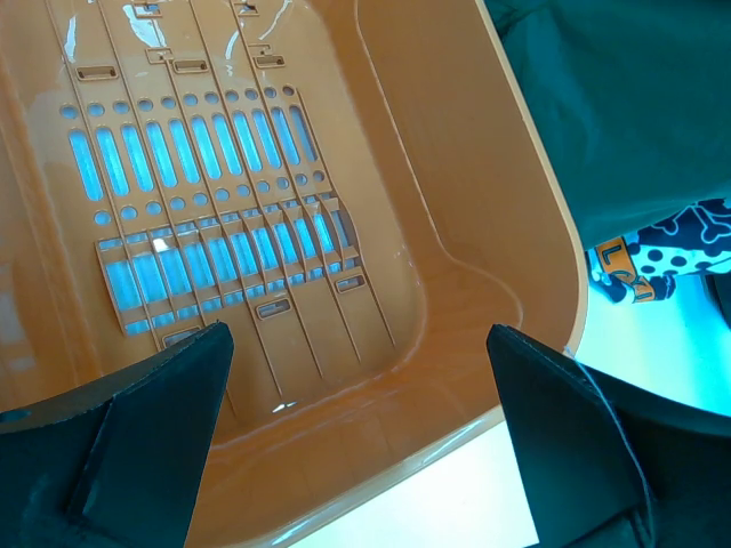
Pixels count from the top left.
In this image, the depth of the spot at (191,391) is roughly 4.5 inches.
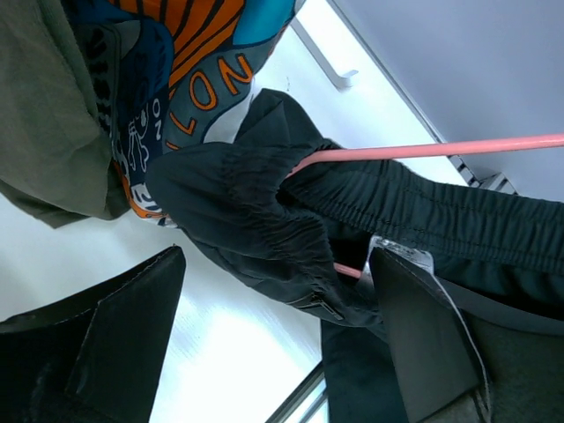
In this image, the depth of the spot at (493,326) is roughly 2.7 inches.
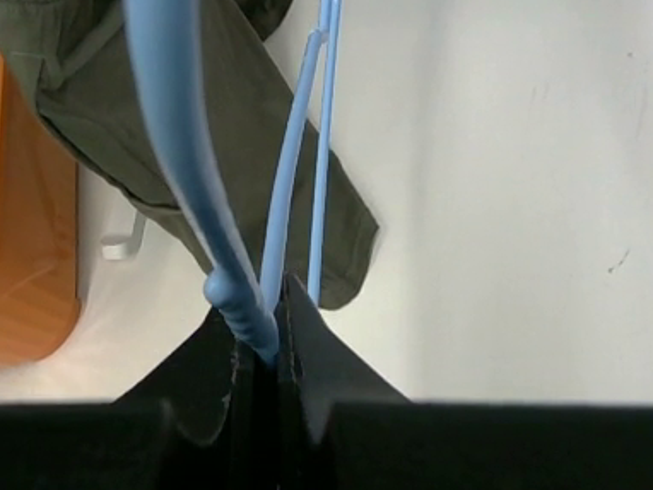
In this image, the depth of the spot at (462,215) is roughly 22.6 inches.
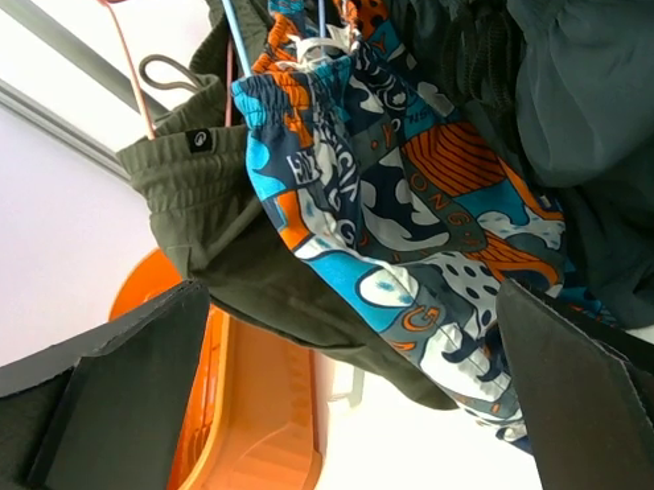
In this image, the depth of the spot at (422,295) is roughly 10.2 inches.
